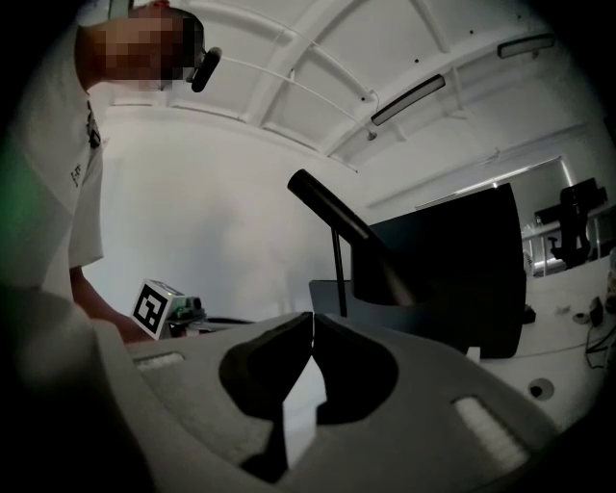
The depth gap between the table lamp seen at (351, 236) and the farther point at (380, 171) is 2.84 metres.
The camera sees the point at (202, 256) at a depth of 1.27 metres.
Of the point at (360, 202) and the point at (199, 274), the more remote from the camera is the point at (360, 202).
